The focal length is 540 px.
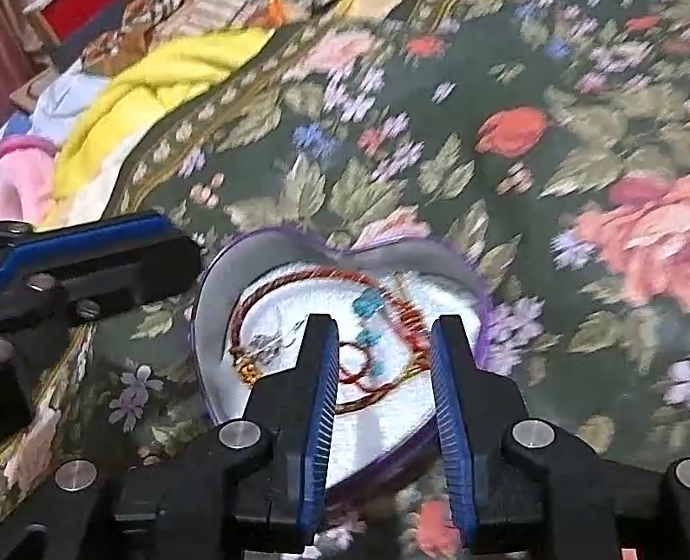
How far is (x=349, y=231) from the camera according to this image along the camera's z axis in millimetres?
228

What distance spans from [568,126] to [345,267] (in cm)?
10.5

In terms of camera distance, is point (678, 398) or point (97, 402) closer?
point (678, 398)

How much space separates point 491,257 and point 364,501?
0.325 feet

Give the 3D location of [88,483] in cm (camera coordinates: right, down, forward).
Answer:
(-3.8, 3.1, 6.9)

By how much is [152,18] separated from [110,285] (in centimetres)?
78.6

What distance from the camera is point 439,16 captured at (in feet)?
1.307

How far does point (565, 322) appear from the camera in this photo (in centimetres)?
17.0

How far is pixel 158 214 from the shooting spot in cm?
15.3

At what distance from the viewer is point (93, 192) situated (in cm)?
32.8

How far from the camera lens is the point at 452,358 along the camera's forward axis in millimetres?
100

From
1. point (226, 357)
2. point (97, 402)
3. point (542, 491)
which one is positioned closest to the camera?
point (542, 491)

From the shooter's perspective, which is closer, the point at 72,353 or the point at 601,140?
the point at 601,140

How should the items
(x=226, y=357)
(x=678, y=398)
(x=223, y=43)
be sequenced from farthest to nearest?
(x=223, y=43) → (x=226, y=357) → (x=678, y=398)

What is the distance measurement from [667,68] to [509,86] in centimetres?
8.5

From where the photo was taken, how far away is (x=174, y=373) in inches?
8.30

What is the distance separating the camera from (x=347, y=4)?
0.490 meters

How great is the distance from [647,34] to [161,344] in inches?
15.35

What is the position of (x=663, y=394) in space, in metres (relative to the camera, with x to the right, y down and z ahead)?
(0.099, 0.040, 0.146)

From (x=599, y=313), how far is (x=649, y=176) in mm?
60

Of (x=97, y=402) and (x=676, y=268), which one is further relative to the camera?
(x=97, y=402)

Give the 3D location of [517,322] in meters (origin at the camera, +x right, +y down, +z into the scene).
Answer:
(0.060, 0.016, 0.182)

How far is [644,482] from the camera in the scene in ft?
0.220
